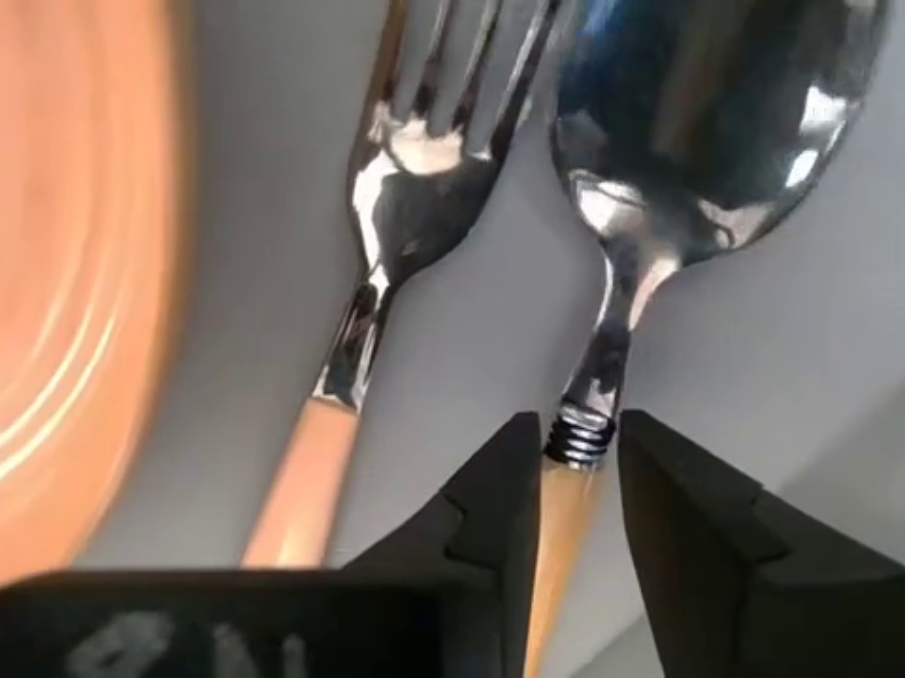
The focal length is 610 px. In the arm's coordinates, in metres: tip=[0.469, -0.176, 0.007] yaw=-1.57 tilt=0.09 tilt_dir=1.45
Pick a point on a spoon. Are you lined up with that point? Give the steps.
Spoon: pixel (713, 85)
Where the gripper would land: (589, 444)
Gap right in the picture ~ 0.015 m
Gap up in the picture ~ 0.060 m
Picture right, in the arm's axes = (cos(yaw), sin(yaw)) = (cos(-1.57), sin(-1.57)) = (0.001, -1.000)
Picture up, in the arm's axes = (-sin(yaw), cos(yaw)) = (1.000, 0.001)
Move = gap right * picture right + gap up * picture up = 0.015 * (0.001, -1.000) + 0.060 * (1.000, 0.001) = (0.060, -0.015) m
Goal = tip + move = (0.469, -0.176) + (0.060, -0.015) = (0.529, -0.191) m
Length of the move = sqrt(0.060**2 + (-0.015)**2) = 0.062 m
Lined up (within 0.02 m)? 0.062 >= 0.02, so no
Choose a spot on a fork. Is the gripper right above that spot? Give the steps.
Fork: pixel (425, 168)
Where the gripper would land: (589, 444)
Gap right in the picture ~ -0.026 m
Gap up in the picture ~ 0.048 m
Picture right, in the arm's axes = (cos(yaw), sin(yaw)) = (cos(-1.57), sin(-1.57)) = (0.001, -1.000)
Picture up, in the arm's axes = (-sin(yaw), cos(yaw)) = (1.000, 0.001)
Move = gap right * picture right + gap up * picture up = -0.026 * (0.001, -1.000) + 0.048 * (1.000, 0.001) = (0.048, 0.026) m
Goal = tip + move = (0.469, -0.176) + (0.048, 0.026) = (0.517, -0.150) m
Length of the move = sqrt(0.048**2 + 0.026**2) = 0.055 m
Lined up (within 0.02 m)? 0.055 >= 0.02, so no
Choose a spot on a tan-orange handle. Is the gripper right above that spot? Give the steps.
Tan-orange handle: pixel (291, 535)
Where the gripper would land: (589, 444)
Gap right in the picture ~ -0.056 m
Gap up in the picture ~ -0.021 m
Picture right, in the arm's axes = (cos(yaw), sin(yaw)) = (cos(-1.57), sin(-1.57)) = (0.001, -1.000)
Picture up, in the arm's axes = (-sin(yaw), cos(yaw)) = (1.000, 0.001)
Move = gap right * picture right + gap up * picture up = -0.056 * (0.001, -1.000) + (-0.021) * (1.000, 0.001) = (-0.021, 0.056) m
Goal = tip + move = (0.469, -0.176) + (-0.021, 0.056) = (0.448, -0.120) m
Length of the move = sqrt((-0.021)**2 + 0.056**2) = 0.060 m
Lined up (within 0.02 m)? 0.060 >= 0.02, so no
